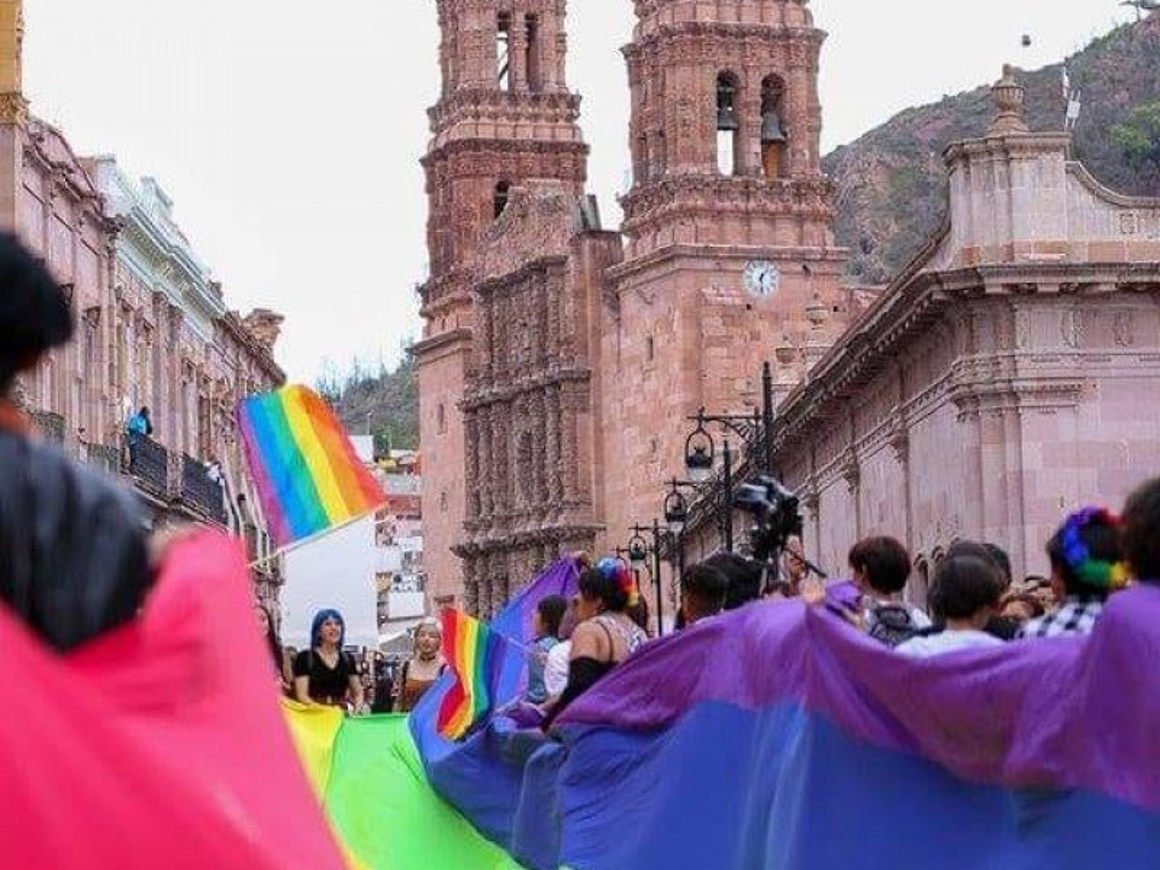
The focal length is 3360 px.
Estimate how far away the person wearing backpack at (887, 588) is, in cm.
1098.4
